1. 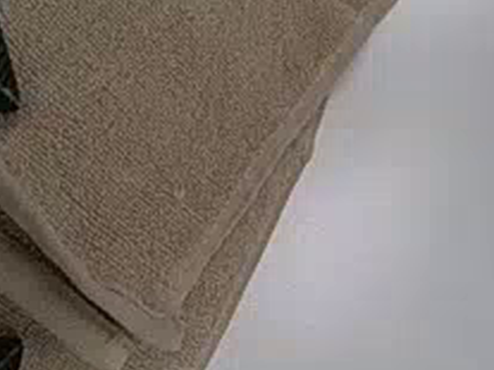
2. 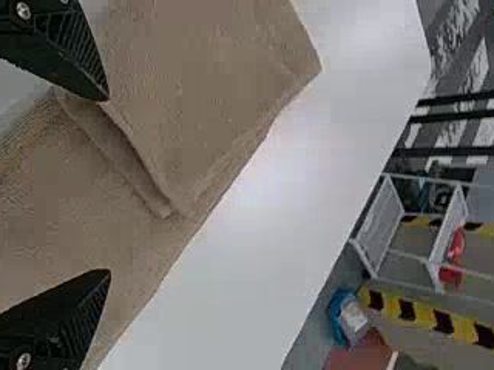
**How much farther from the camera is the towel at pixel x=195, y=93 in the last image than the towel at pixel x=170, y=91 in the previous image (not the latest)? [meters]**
0.074

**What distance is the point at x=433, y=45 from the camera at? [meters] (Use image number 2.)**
2.784

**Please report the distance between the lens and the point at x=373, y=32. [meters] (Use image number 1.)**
0.325

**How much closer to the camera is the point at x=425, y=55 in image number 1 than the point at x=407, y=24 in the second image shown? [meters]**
0.253

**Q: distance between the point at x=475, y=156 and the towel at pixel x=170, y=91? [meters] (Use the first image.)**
0.246

